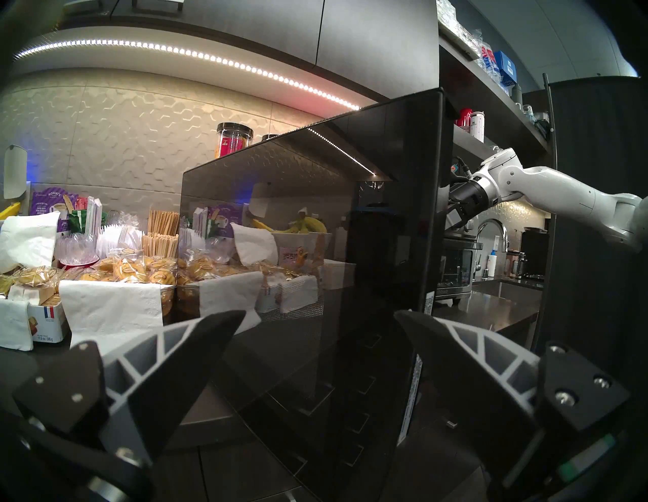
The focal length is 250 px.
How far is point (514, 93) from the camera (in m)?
1.244
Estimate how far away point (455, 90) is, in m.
1.062
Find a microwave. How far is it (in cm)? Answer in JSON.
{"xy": [457, 255], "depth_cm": 81.7}
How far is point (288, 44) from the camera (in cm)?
49.1
